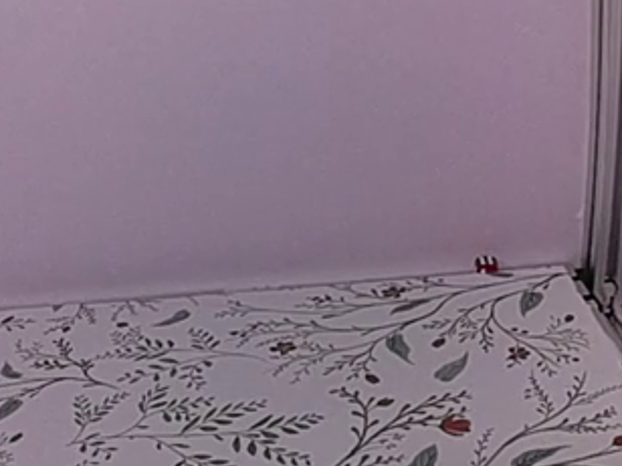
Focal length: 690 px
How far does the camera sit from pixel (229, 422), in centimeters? I'd estimate 36 centimeters.
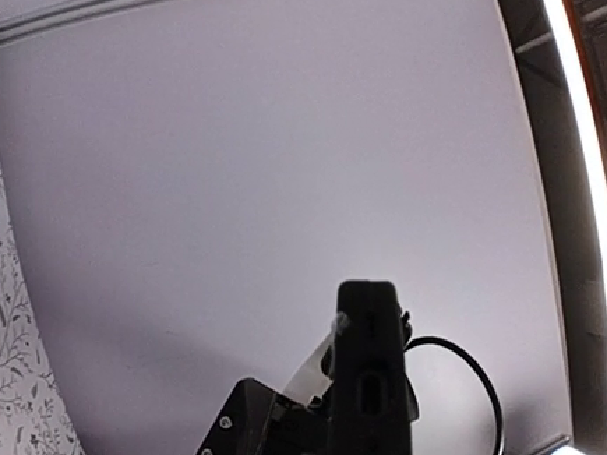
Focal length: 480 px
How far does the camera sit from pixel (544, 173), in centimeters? I'd estimate 267 centimeters.
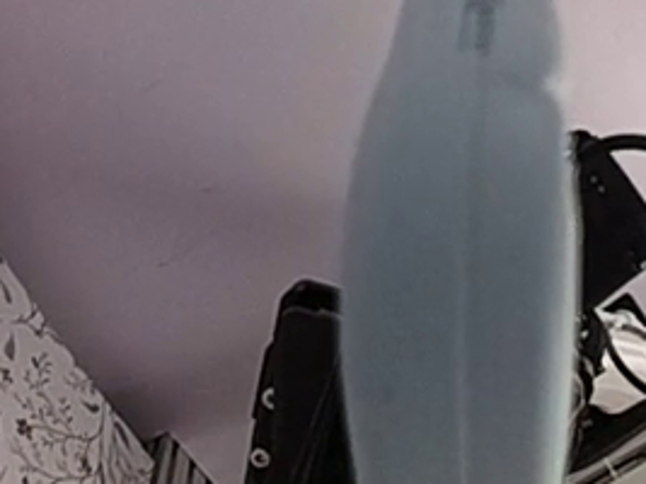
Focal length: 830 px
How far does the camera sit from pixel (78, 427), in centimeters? I'd estimate 70 centimeters.
